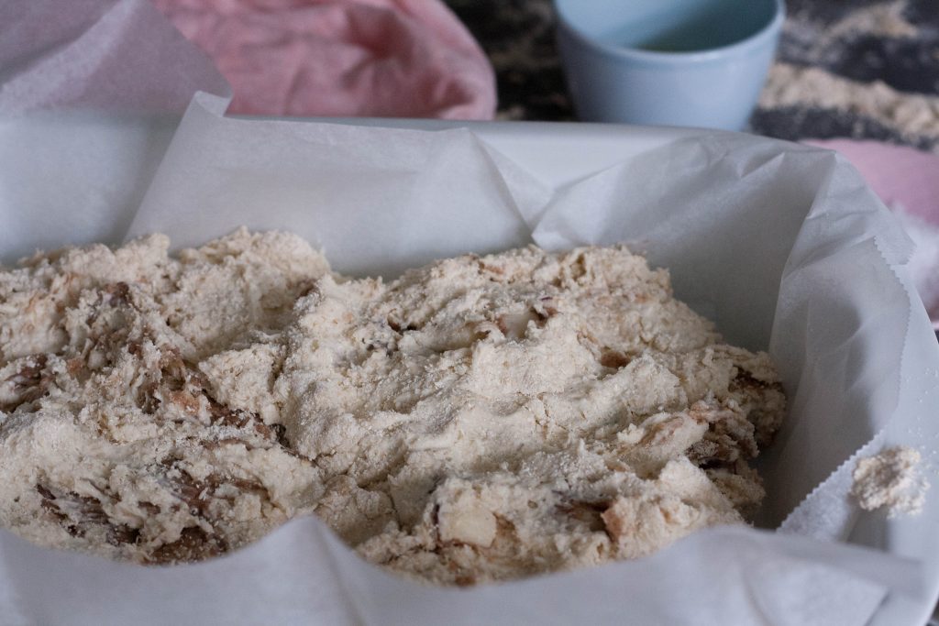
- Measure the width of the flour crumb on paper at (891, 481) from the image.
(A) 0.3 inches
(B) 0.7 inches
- B
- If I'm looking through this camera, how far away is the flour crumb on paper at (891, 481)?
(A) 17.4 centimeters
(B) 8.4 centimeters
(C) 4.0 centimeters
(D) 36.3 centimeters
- D
